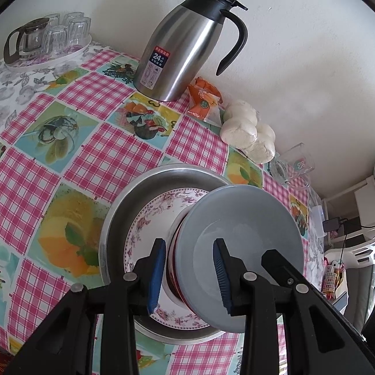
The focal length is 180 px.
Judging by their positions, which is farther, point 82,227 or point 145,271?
point 82,227

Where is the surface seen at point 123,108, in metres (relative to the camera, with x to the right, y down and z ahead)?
(-0.120, -0.151, 0.298)

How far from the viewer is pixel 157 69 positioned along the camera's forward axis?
0.934ft

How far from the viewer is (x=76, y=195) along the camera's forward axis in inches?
8.19

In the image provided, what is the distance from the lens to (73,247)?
18.2 cm

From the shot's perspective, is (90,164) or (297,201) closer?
(90,164)

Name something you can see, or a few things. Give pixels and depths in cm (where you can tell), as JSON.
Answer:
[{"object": "grey-blue bowl", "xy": [243, 248], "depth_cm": 15.2}, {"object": "red-rimmed white bowl", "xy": [174, 260]}, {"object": "floral plate", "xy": [148, 228], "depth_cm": 20.1}, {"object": "steel thermos jug", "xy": [180, 52], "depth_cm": 25.3}, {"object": "round metal tray", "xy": [119, 216], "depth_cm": 17.2}]

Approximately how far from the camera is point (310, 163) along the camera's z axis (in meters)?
0.397

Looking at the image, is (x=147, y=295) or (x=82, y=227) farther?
(x=82, y=227)

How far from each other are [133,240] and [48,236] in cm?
12.1

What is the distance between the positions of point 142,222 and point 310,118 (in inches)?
21.82

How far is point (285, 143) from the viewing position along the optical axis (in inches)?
20.93

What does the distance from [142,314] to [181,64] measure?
1.180ft

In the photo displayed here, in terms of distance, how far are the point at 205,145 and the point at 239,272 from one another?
30.4 cm

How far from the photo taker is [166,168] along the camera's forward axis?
0.711 feet

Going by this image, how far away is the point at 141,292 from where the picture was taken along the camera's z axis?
2.56 inches

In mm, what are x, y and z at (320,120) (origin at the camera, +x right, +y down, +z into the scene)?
(416, -218, 413)

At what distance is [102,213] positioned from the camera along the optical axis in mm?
217
